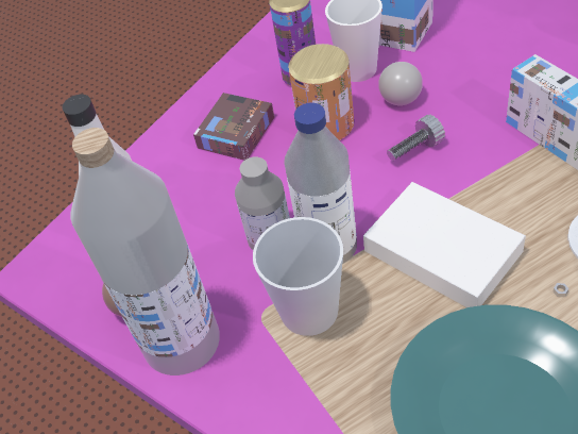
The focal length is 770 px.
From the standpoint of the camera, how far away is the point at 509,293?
834 millimetres

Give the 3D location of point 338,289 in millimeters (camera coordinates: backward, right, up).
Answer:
(-792, 50, -74)

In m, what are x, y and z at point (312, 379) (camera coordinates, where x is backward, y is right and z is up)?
(-0.797, 0.024, -0.167)

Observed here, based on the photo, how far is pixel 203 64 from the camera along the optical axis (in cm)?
246.5

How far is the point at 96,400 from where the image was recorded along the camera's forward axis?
1.740 m

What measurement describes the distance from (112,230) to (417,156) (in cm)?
46.5

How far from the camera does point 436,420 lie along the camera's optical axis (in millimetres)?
747

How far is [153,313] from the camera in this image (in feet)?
2.380

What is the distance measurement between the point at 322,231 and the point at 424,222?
13.8 centimetres

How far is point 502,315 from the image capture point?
2.606ft

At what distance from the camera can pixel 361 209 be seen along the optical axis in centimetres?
93.3

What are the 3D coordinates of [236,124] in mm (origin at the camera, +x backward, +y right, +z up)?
(-1015, -70, 121)

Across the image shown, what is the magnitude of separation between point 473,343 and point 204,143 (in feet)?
1.434

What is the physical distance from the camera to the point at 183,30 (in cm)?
259.6

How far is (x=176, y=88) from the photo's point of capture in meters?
2.405
